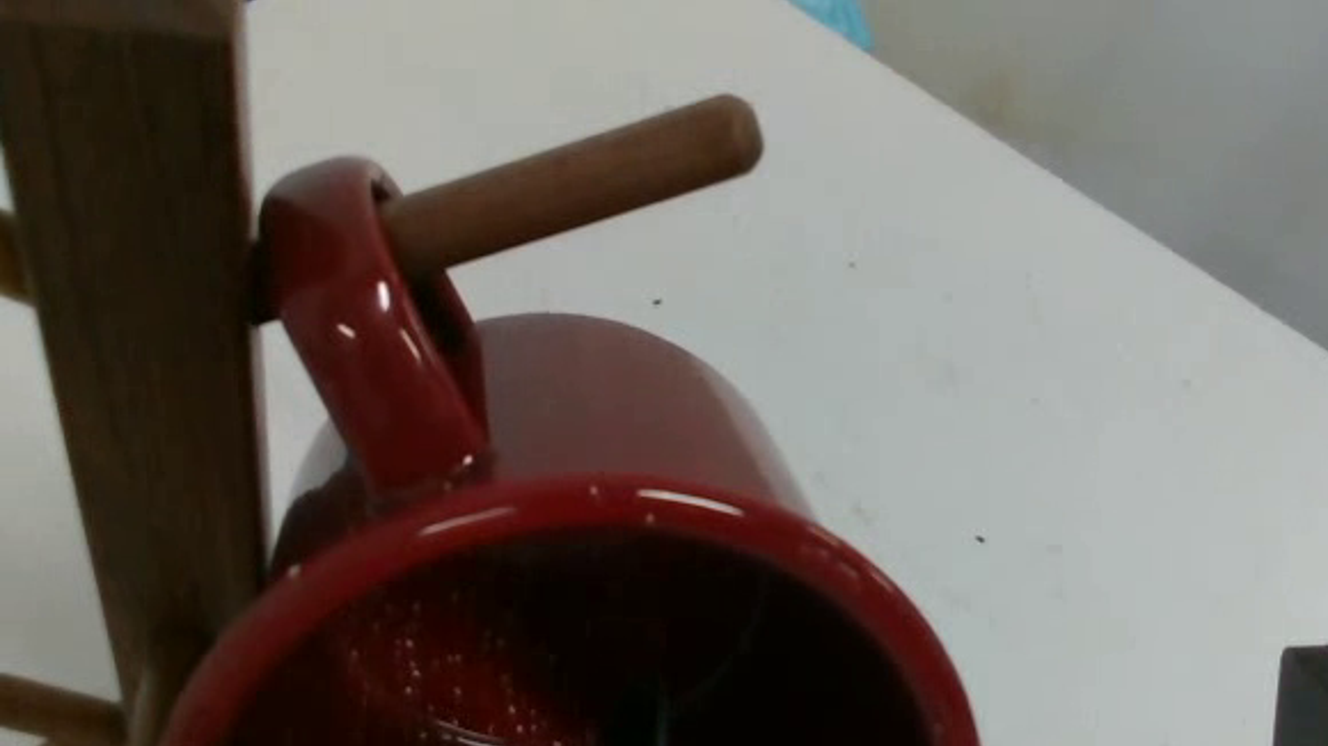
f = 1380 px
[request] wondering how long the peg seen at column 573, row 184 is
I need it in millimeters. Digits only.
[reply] 45
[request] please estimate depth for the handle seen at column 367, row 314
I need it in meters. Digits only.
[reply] 0.156
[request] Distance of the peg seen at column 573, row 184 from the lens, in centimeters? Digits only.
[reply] 15.4
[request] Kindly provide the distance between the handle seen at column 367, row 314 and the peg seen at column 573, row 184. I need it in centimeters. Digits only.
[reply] 2.7
